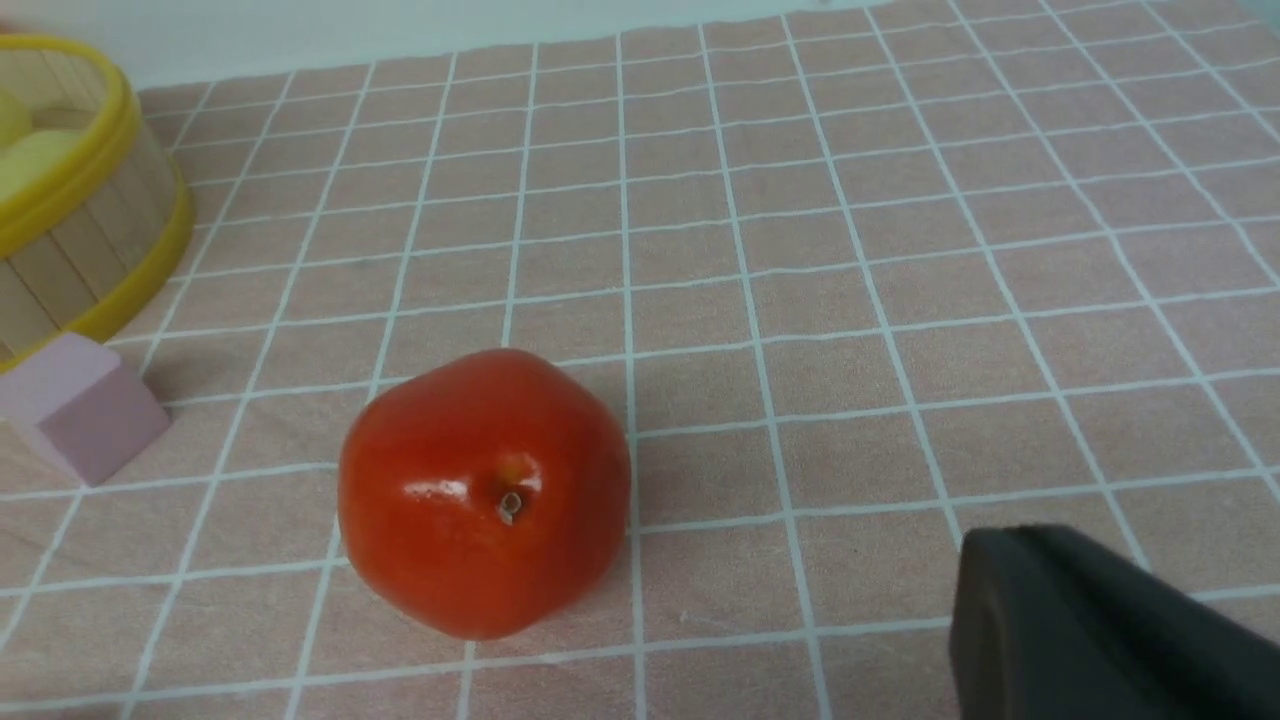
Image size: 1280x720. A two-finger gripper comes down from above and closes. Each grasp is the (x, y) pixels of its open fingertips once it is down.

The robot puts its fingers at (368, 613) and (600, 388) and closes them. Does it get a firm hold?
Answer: Yes

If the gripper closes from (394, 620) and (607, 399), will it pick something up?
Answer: Yes

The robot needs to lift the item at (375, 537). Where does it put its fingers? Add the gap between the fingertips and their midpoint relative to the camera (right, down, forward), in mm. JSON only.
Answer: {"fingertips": [[324, 552], [640, 430]], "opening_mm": 90, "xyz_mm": [-46, 31, 248]}

